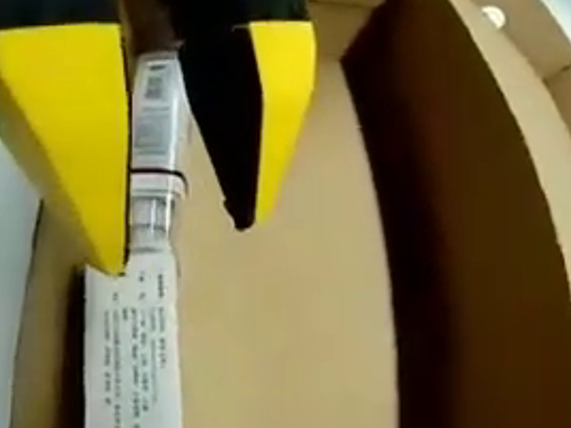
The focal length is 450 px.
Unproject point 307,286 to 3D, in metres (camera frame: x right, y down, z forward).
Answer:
(0.010, 0.031, 0.194)

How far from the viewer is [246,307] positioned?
0.605 ft

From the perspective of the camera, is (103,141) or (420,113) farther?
(420,113)

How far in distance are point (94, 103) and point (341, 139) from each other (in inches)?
7.33

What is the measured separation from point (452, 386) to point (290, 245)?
9.3 cm

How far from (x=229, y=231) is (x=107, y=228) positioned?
0.425ft

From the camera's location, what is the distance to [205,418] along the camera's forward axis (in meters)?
0.159

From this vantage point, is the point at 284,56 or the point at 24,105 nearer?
the point at 24,105

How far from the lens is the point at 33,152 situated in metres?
0.060

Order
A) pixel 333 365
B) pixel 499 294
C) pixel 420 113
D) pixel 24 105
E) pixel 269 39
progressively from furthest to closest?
pixel 420 113
pixel 333 365
pixel 499 294
pixel 269 39
pixel 24 105

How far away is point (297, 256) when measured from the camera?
0.656ft

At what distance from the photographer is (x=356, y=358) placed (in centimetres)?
18.2

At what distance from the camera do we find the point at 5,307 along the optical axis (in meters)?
0.172

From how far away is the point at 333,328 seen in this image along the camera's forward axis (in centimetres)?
18.7

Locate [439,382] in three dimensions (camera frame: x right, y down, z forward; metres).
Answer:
(0.069, 0.064, 0.173)

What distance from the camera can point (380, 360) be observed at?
0.184 metres

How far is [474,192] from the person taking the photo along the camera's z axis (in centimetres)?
17.3

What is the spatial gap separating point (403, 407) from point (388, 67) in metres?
0.173

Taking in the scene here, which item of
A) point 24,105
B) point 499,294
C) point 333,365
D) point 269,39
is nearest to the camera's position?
point 24,105

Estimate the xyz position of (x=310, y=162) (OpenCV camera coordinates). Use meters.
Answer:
(0.013, -0.026, 0.227)

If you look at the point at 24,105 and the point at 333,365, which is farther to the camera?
the point at 333,365

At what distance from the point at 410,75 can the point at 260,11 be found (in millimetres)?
151

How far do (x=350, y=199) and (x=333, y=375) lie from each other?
0.280ft
